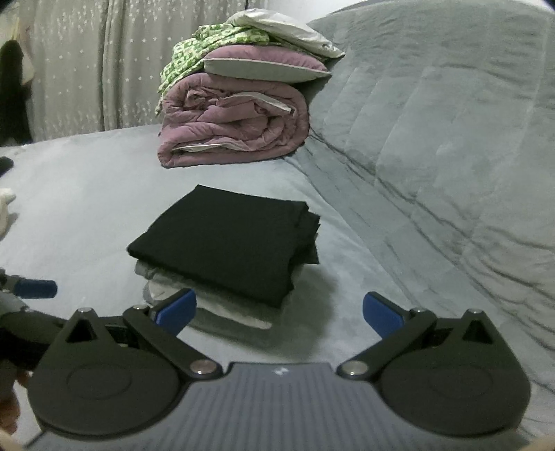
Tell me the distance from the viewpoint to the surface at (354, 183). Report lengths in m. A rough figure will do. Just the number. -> 0.62
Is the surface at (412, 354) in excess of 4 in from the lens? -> No
